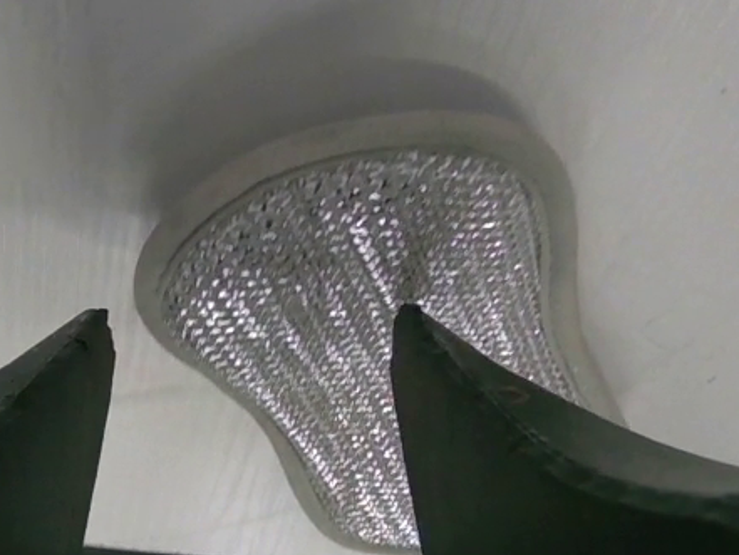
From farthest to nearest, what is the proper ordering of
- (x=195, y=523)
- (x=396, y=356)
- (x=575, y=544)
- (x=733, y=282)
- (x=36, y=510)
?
1. (x=195, y=523)
2. (x=733, y=282)
3. (x=396, y=356)
4. (x=36, y=510)
5. (x=575, y=544)

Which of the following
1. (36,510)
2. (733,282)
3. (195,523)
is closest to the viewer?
(36,510)

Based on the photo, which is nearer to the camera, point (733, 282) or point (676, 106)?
point (676, 106)

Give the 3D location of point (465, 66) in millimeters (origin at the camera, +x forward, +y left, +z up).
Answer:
(147, -19, 42)

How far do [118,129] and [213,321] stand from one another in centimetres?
4.8

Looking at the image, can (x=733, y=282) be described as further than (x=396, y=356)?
Yes

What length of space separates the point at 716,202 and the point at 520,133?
2.09 inches

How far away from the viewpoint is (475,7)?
0.459 ft

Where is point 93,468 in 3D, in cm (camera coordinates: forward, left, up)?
(12.9, 5.1, -3.5)

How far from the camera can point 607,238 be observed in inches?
7.15

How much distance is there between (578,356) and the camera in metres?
0.201

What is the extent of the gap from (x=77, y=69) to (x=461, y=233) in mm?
86

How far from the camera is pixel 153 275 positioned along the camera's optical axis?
157 millimetres

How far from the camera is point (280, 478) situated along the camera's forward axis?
0.233 m

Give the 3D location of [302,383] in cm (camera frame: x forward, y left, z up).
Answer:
(18.0, 1.7, -2.6)

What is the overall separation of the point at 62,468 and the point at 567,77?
120 mm

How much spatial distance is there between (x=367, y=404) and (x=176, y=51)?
10.0cm

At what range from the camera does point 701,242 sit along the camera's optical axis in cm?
18.6

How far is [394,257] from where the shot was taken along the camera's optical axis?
0.158m

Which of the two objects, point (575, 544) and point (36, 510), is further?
point (36, 510)

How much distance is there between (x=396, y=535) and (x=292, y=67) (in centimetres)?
15.1

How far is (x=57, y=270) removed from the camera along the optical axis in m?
0.168

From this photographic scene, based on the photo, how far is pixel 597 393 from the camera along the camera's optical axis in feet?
0.694
